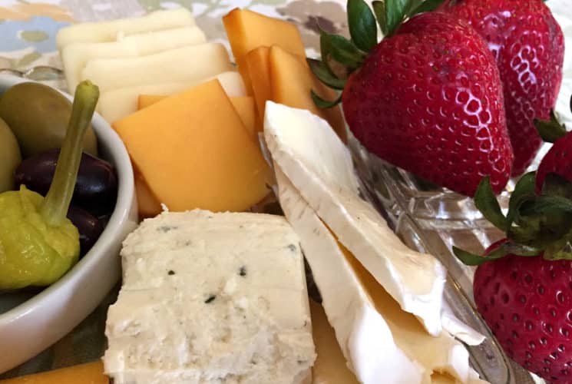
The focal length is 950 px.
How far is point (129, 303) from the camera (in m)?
0.21
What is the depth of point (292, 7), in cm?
36.5
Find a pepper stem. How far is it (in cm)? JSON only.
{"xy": [71, 155], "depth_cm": 21.1}
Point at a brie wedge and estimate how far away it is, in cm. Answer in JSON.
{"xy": [352, 212], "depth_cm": 23.2}
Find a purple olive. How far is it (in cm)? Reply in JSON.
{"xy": [86, 184], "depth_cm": 23.0}
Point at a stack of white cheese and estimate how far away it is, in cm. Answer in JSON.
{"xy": [143, 58], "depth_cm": 28.8}
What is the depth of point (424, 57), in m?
0.24
